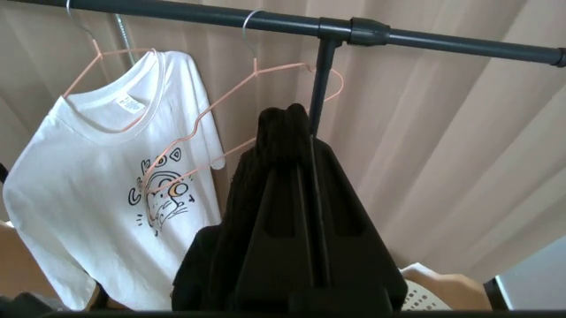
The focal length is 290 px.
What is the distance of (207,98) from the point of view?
0.714 meters

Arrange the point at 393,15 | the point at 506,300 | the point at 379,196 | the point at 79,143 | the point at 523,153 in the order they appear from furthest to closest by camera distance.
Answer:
the point at 506,300 → the point at 379,196 → the point at 523,153 → the point at 393,15 → the point at 79,143

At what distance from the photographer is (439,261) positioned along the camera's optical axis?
4.307ft

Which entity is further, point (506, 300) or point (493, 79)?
point (506, 300)

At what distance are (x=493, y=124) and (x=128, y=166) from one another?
0.847m

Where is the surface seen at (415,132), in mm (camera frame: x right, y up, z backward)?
(357, 73, -769)

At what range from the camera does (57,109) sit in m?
0.408

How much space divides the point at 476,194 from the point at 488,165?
144 millimetres

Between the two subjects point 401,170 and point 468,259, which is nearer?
point 401,170

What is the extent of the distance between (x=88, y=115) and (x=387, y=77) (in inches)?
23.21

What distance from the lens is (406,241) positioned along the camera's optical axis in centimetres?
119.9

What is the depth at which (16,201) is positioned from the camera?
392 mm

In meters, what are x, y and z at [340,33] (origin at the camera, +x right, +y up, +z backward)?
(0.077, 0.164, -0.372)

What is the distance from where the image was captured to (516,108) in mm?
671

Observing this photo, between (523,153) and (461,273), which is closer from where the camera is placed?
(523,153)

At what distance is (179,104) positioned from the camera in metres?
0.654

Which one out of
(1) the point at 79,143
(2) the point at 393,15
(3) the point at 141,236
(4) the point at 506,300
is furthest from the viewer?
(4) the point at 506,300

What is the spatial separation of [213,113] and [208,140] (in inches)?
3.10

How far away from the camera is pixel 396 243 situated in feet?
3.988

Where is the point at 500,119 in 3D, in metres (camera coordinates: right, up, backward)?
(0.534, 0.099, -0.698)

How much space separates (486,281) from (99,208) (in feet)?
5.252

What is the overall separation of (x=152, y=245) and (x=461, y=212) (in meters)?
0.994

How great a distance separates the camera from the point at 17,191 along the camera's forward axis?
388 mm
